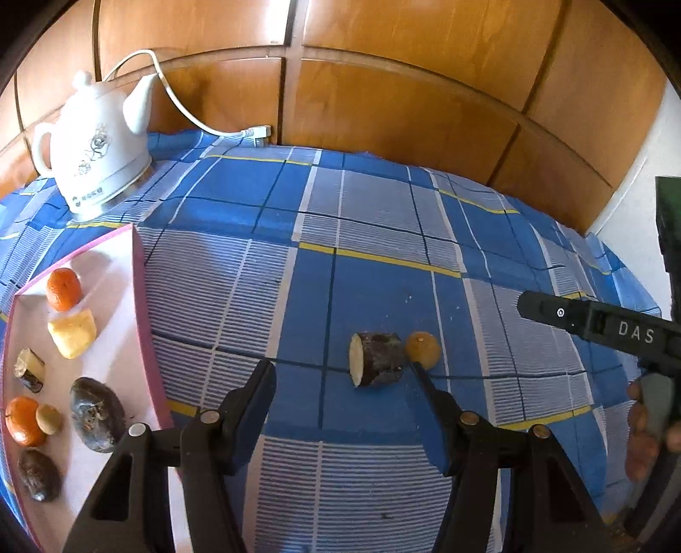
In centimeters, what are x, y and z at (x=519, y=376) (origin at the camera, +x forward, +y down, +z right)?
(19.0, 7.3, 16.5)

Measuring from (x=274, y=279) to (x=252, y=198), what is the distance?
112mm

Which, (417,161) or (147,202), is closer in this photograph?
(147,202)

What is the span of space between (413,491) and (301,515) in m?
0.07

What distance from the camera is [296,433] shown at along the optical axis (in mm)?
143

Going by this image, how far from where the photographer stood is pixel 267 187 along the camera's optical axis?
27.3 cm

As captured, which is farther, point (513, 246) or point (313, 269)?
point (513, 246)

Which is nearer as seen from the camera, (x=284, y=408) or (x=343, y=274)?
(x=284, y=408)

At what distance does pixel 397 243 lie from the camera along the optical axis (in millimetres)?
256

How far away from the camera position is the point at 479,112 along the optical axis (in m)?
0.29

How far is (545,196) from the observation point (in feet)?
1.31

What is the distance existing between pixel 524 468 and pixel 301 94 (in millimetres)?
446

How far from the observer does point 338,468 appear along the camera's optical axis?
135mm

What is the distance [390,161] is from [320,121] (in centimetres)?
12.7

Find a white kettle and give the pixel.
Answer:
(94, 145)

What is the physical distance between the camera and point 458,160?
376 mm

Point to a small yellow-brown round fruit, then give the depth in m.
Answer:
[422,350], 0.171 m

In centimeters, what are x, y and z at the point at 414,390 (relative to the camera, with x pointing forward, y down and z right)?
(10.0, 3.9, 3.1)

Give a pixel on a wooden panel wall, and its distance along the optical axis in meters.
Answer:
(383,85), 0.284 meters

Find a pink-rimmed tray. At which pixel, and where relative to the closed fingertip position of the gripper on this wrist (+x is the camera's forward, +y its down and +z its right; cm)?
(143,306), offset (2.3, -2.7, -14.3)

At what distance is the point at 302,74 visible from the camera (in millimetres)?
272
